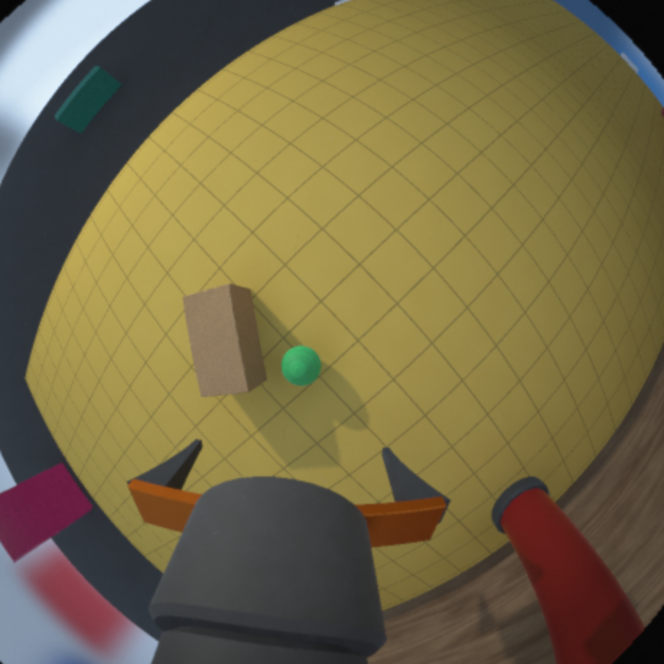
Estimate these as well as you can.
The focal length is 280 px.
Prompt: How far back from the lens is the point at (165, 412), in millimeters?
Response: It's roughly 309 mm from the lens.

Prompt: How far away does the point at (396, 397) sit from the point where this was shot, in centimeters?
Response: It's about 28 cm away.

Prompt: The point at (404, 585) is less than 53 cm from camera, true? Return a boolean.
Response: true

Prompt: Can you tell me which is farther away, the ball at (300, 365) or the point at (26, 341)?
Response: The point at (26, 341) is deeper.

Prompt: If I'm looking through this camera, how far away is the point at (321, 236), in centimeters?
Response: Its depth is about 28 cm.

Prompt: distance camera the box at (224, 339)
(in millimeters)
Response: It's about 239 mm away.

